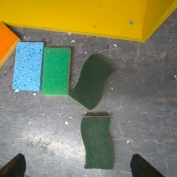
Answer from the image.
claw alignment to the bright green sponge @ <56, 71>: Left 53 mm, up 11 mm
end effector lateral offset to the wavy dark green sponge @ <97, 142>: Right 46 mm
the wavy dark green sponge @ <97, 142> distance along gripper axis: 123 mm
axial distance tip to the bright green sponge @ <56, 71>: 212 mm
